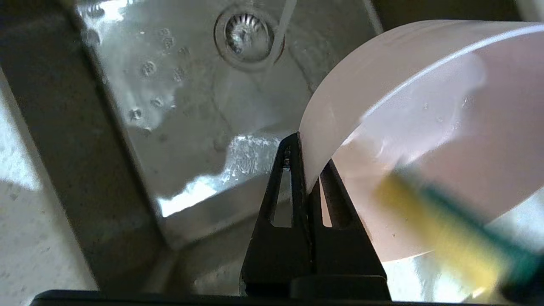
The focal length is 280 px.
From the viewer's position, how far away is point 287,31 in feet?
1.575

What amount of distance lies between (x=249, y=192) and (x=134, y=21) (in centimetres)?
31.7

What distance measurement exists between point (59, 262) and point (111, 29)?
0.358 meters

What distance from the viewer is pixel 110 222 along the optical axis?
0.268m

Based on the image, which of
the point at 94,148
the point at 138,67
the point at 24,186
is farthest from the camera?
the point at 138,67

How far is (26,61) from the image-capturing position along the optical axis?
23.3cm

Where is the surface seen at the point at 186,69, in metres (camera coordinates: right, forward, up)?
(-0.135, 0.436, 0.137)

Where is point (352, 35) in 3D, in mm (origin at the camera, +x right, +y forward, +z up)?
(148, 502, 221)

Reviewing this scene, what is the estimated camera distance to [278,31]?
0.476 metres

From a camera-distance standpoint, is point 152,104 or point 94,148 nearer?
point 94,148

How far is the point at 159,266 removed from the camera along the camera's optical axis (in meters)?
0.342

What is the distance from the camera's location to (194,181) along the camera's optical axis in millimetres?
425

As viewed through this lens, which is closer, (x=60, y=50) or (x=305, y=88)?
(x=60, y=50)

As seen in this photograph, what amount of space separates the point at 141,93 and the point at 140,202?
16.5 centimetres

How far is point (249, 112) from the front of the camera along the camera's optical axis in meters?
0.455

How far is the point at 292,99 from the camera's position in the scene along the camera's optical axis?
47.3 centimetres

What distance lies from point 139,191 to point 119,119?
0.111m

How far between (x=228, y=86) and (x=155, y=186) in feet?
0.635

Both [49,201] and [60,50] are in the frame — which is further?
[60,50]

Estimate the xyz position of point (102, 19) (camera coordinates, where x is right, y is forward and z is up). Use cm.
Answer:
(-25.3, 40.8, 20.5)

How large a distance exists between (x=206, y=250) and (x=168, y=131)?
0.185 metres

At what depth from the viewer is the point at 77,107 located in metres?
0.299

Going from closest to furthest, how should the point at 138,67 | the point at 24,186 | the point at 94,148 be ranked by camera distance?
the point at 24,186, the point at 94,148, the point at 138,67
